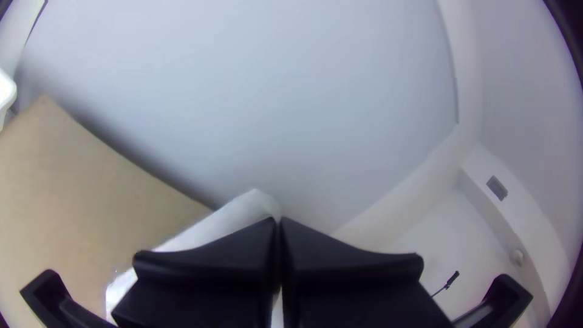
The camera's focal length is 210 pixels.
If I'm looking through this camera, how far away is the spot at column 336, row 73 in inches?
23.8 inches or so.
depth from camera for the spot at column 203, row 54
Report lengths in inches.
The spot at column 203, row 54 sits about 19.0 inches away.
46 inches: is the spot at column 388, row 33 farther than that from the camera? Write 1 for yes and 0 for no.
0
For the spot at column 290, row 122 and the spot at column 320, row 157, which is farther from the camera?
The spot at column 320, row 157 is further away.
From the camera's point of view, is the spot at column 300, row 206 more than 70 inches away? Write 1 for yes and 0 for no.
0
